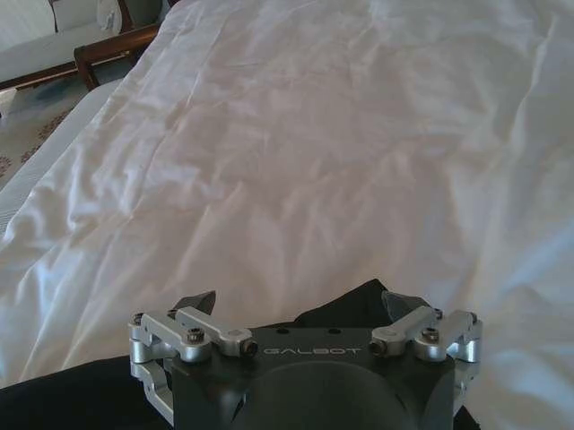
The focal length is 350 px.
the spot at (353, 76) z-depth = 0.582 m
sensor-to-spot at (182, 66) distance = 0.837 m
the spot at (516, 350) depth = 0.252 m
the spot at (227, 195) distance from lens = 0.459 m
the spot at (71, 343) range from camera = 0.353 m
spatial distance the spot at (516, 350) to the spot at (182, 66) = 0.849 m
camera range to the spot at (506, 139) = 0.400 m
